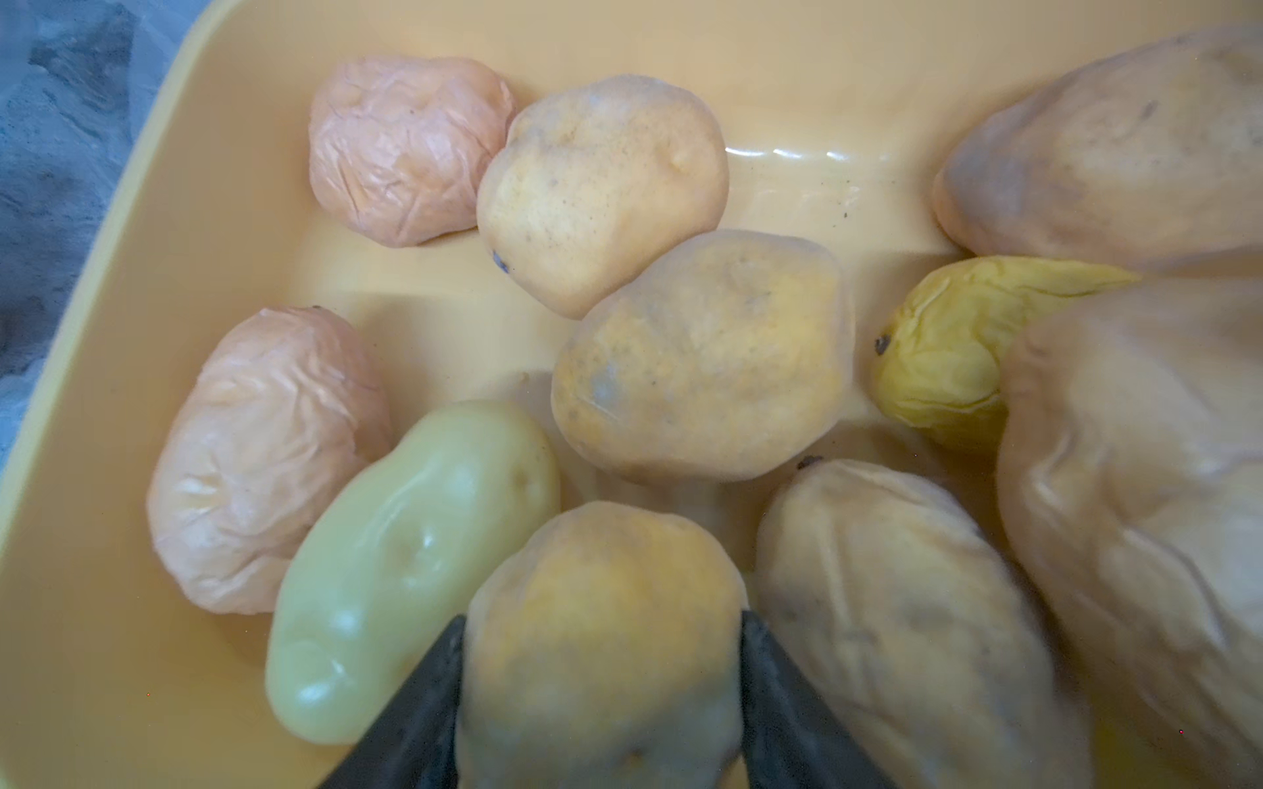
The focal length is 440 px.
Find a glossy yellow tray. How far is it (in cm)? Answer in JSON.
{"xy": [844, 89], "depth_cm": 17.3}
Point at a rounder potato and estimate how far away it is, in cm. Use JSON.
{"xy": [607, 176], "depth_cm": 13.0}
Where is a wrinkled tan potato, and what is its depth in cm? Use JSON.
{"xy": [283, 423], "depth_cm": 12.8}
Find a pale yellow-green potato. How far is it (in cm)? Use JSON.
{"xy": [441, 511], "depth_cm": 11.7}
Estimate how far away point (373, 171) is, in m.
0.155
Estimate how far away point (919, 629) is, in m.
0.100
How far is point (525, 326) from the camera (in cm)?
18.7
